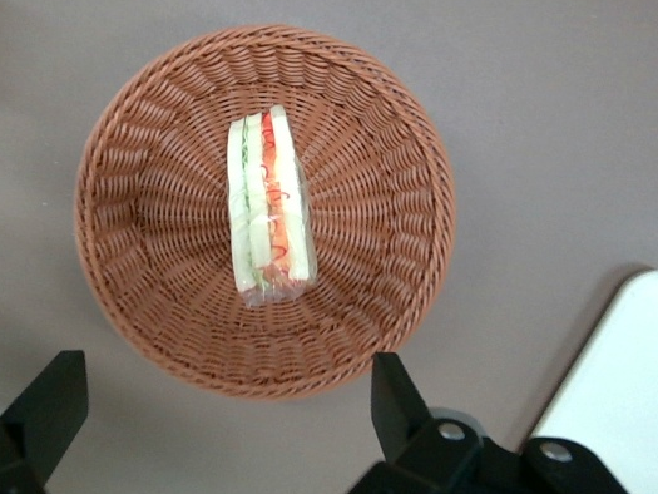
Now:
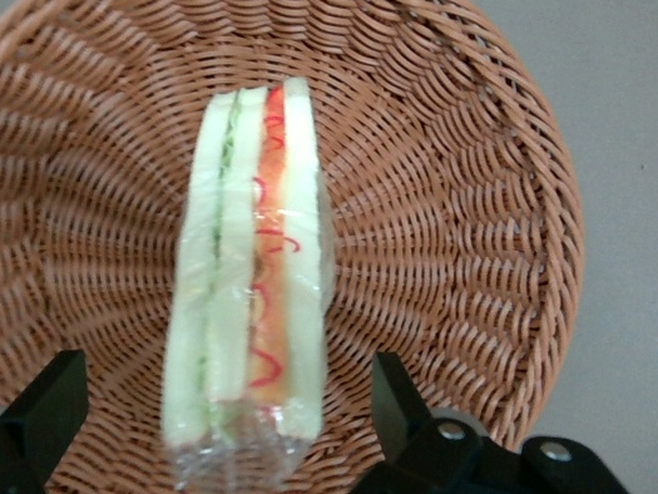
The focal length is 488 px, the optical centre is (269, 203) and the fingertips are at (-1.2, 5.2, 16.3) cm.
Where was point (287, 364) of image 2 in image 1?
[290, 248]
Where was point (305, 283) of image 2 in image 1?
[294, 212]
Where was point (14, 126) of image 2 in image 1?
[122, 158]
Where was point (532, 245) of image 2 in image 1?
[425, 179]
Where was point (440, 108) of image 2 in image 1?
[364, 108]
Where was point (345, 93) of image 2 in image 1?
[307, 108]
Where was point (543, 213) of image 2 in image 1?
[426, 161]
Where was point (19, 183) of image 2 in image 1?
[126, 191]
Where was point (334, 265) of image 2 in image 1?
[310, 205]
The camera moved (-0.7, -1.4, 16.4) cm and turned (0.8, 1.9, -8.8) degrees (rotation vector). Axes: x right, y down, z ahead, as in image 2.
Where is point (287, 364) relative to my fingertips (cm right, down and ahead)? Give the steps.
In image 1: (290, 248)
Lens distortion: small
Corrected for the turn = (290, 248) rotated by (-0.8, -1.9, 8.8) degrees = (266, 256)
Shift in y = 256 − 364 = -108 px
Pixels from centre = 256 − 203 = 53 px
Depth = (focal length × move down − pixels from centre × move ahead) ÷ shift = (488 × (-1.4) − 53 × 16.4) ÷ (-108) = (-683.2 − 869.2) ÷ (-108) = -1552.4 ÷ (-108) = 14.4 cm
Right of the camera = (x − centre x) × depth ÷ focal length = (287 − 269) × 14.4 ÷ 488 = 0.5 cm
Down from the camera = (y − centre y) × depth ÷ focal length = (364 − 203) × 14.4 ÷ 488 = 4.8 cm
Offset = (right, down, depth) − fingertips = (0.5, 4.8, 14.4) − (-1.2, 5.2, 16.3) = (1.7, -0.4, -1.9) cm
Between the fingers? yes
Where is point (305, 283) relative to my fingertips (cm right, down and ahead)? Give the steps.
In image 1: (294, 212)
Lens distortion: small
Corrected for the turn = (294, 212) rotated by (-0.8, -1.9, 8.8) degrees = (276, 221)
Shift in y = 221 − 283 = -62 px
Pixels from centre = 221 − 203 = 18 px
Depth = (focal length × move down − pixels from centre × move ahead) ÷ shift = (488 × (-1.4) − 18 × 16.4) ÷ (-62) = (-683.2 − 295.2) ÷ (-62) = -978.4 ÷ (-62) = 15.8 cm
Right of the camera = (x − centre x) × depth ÷ focal length = (305 − 269) × 15.8 ÷ 488 = 1.2 cm
Down from the camera = (y − centre y) × depth ÷ focal length = (283 − 203) × 15.8 ÷ 488 = 2.6 cm
Offset = (right, down, depth) − fingertips = (1.2, 2.6, 15.8) − (-1.2, 5.2, 16.3) = (2.4, -2.6, -0.5) cm
Between the fingers? no
